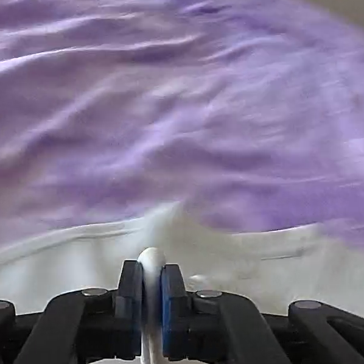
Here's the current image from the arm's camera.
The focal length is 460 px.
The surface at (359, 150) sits 64.8 cm from the camera.
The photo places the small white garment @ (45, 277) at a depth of 30.6 cm.
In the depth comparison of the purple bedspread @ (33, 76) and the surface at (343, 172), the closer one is the purple bedspread @ (33, 76).
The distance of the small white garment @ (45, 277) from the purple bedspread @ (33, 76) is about 22.1 cm.
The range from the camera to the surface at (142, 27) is 64.8 cm.
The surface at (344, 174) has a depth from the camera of 58.8 cm.
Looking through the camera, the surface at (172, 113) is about 52.0 cm away.
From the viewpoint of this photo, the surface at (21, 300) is 28.7 cm away.
